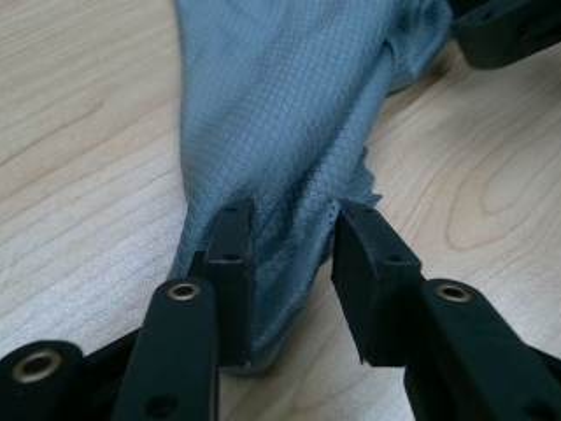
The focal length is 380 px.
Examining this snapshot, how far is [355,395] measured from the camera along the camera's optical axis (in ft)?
0.359

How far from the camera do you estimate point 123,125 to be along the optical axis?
143 millimetres

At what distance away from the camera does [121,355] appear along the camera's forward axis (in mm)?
64

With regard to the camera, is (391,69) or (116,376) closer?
(116,376)

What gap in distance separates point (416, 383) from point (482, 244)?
0.084m

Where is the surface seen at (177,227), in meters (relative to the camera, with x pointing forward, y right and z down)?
(0.126, -0.035, 0.006)

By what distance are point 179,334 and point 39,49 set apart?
0.158 m

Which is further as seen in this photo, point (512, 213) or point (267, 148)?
point (512, 213)

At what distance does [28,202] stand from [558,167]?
20.0 cm

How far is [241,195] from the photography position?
10.0 cm

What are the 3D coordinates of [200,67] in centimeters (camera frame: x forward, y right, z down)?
(15.4, -3.3, -5.9)

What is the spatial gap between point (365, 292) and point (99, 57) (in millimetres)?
149

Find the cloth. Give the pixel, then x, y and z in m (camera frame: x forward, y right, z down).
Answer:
[281, 113], at (0.106, 0.000, -0.027)

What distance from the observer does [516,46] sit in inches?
5.49

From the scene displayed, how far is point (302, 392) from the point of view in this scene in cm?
10.8

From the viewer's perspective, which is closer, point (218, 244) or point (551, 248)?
point (218, 244)

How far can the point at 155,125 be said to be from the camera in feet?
0.475

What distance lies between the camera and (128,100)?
149mm
